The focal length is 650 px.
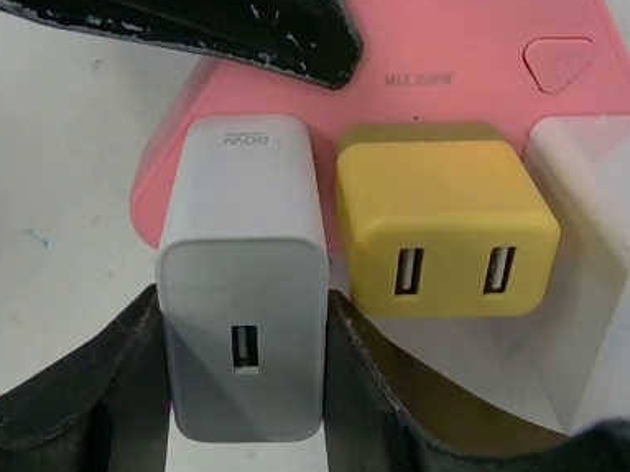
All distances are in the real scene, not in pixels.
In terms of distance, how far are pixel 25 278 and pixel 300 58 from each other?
0.190 m

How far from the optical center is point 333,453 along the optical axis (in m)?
0.123

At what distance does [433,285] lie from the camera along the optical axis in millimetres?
132

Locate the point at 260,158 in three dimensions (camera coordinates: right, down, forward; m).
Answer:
(-0.012, -0.016, 0.137)

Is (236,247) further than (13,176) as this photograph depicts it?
No

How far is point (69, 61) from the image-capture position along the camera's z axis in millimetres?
278

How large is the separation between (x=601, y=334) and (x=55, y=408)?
0.101 metres

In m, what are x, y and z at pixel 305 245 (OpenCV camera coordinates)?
(-0.002, 0.002, 0.116)

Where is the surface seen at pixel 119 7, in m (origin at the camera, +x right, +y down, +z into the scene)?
(-0.040, -0.047, 0.129)

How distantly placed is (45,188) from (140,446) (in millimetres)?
209

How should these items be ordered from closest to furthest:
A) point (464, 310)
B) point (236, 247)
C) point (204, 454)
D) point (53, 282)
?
point (236, 247)
point (464, 310)
point (204, 454)
point (53, 282)

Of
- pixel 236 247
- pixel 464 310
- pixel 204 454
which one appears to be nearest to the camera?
pixel 236 247

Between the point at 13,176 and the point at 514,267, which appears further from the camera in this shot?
the point at 13,176

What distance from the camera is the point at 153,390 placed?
0.354ft

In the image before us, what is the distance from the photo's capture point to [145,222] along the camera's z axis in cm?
17.1

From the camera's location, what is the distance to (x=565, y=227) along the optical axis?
141 mm

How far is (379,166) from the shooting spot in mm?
139

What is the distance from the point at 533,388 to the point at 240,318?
12.8 centimetres

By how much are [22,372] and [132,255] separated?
74 mm

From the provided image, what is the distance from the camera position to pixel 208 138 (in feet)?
0.470

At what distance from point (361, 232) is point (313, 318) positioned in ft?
0.062

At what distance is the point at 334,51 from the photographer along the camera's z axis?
0.468 ft

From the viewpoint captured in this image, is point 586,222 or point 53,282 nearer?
point 586,222
